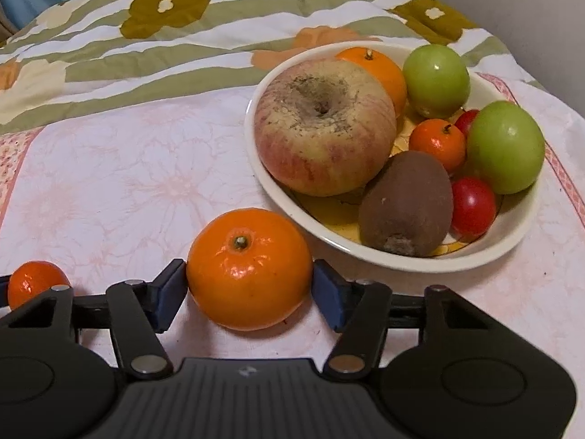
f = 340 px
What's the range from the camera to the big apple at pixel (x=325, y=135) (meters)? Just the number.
0.141
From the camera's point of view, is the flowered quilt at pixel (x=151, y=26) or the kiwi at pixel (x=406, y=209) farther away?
flowered quilt
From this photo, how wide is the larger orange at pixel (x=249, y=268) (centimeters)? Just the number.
5.4
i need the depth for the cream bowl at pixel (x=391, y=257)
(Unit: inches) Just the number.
5.3
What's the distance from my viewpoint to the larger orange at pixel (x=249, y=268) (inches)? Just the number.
5.3
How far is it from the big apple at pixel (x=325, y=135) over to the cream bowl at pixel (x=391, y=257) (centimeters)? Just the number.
6.1
